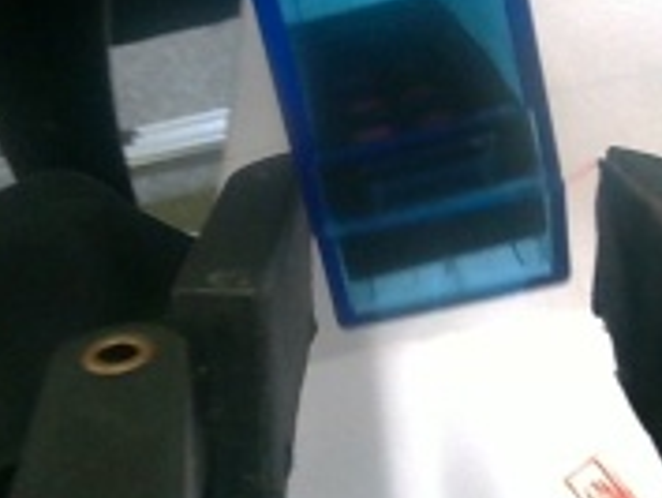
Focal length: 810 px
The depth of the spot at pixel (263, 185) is 10 centimetres.
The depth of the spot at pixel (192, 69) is 145 centimetres.
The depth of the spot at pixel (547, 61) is 27 centimetres.
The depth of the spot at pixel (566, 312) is 21 centimetres.
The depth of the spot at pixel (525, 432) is 19 centimetres.
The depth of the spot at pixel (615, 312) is 10 centimetres.
